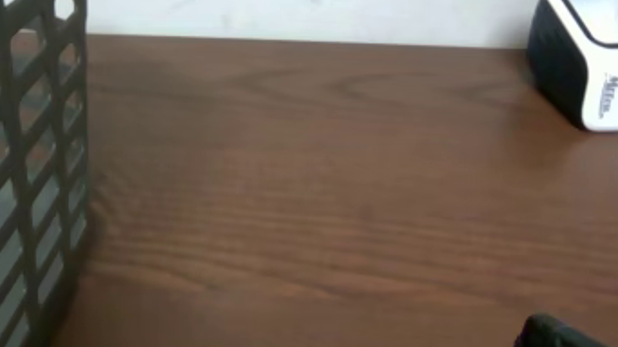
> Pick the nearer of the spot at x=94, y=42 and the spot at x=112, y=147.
spot at x=112, y=147
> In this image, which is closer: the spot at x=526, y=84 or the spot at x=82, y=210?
spot at x=82, y=210
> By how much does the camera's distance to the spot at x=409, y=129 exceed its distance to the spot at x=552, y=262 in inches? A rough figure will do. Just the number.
4
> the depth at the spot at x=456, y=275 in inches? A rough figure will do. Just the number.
14
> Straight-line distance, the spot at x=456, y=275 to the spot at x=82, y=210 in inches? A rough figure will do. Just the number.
9
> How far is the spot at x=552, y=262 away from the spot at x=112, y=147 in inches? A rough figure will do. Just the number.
12
